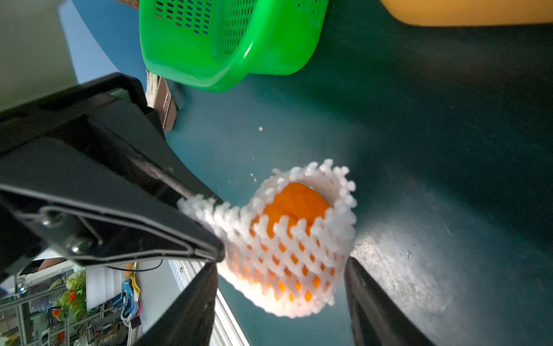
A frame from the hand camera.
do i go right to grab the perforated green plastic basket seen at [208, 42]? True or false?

false

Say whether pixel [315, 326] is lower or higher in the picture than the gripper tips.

lower

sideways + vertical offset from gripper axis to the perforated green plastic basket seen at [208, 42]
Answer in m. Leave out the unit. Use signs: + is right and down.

-0.111, -0.109

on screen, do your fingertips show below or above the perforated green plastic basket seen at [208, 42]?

below

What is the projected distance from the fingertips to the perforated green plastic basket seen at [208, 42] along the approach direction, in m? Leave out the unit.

0.288

